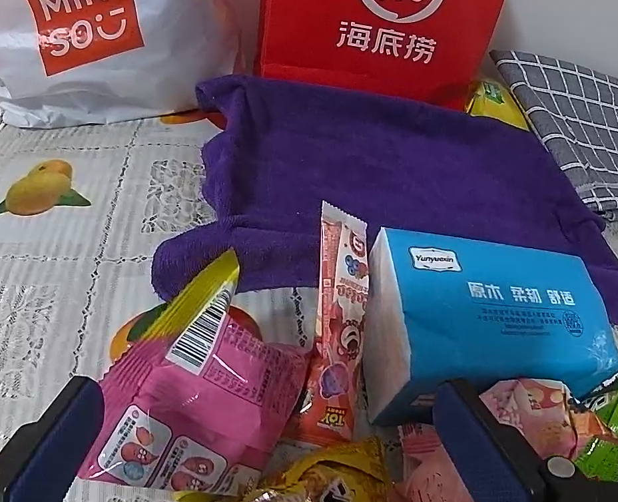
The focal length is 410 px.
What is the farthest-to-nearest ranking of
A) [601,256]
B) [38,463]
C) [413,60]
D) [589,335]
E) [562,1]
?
[562,1] > [413,60] > [601,256] > [589,335] > [38,463]

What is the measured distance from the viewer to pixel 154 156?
0.305 m

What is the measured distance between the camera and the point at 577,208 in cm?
33.2

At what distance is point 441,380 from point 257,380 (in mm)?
80

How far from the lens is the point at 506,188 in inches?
14.62

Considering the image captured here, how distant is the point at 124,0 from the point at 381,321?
0.961 feet

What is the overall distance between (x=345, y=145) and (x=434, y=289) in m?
0.207

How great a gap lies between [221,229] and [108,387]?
107 millimetres

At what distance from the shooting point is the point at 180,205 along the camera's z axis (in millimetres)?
272

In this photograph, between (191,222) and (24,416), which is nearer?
(24,416)

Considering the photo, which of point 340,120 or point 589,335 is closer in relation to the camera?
point 589,335

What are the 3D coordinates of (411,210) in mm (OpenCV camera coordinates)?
(81, -32, 315)

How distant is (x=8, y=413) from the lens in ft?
0.509

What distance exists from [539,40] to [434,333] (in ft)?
1.715

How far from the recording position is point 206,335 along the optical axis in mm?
141

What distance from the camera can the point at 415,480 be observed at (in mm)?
150

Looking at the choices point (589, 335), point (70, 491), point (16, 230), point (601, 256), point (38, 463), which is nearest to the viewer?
point (38, 463)

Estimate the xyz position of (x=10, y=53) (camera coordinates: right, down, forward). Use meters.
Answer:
(-0.247, -0.173, 0.248)

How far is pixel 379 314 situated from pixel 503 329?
6.3 cm

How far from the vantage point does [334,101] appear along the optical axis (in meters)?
0.370

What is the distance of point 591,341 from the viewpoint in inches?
7.35

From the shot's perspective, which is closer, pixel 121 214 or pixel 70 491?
pixel 70 491

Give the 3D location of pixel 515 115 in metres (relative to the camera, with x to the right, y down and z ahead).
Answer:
(0.242, -0.157, 0.415)
